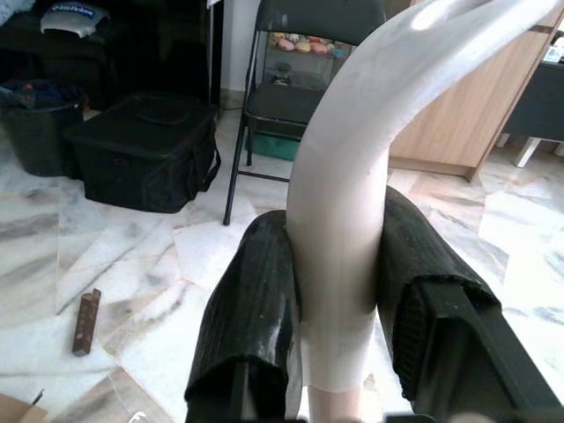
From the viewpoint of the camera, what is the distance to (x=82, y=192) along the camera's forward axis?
47.40 inches

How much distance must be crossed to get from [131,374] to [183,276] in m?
0.283

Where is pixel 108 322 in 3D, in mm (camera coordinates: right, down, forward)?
(-427, 281, 859)

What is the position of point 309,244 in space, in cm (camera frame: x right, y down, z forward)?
(0.5, 0.8, 7.2)

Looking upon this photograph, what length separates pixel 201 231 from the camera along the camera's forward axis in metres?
1.143

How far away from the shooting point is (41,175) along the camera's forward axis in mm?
1236

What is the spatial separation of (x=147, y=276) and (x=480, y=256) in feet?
3.708

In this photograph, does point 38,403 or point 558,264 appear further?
point 558,264

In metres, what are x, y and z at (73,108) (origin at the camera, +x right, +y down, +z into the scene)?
(-0.701, -0.329, 1.172)

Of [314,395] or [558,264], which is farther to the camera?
[558,264]

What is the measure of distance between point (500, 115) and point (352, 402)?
68.17 inches

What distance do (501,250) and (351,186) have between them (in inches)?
58.97

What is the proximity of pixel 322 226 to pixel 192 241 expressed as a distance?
3.548 ft

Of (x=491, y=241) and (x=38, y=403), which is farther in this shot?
(x=491, y=241)

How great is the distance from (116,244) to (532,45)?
1.663 m

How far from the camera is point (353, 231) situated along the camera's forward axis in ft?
0.225

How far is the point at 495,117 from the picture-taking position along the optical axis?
151.3cm

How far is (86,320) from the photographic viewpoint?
2.721ft

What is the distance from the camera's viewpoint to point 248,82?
1.123 metres

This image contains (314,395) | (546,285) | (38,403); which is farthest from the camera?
(546,285)

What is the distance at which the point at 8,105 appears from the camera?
3.644 feet

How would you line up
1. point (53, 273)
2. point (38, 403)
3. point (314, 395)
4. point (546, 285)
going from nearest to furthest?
1. point (314, 395)
2. point (38, 403)
3. point (53, 273)
4. point (546, 285)

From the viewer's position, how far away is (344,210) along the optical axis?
6.6 centimetres
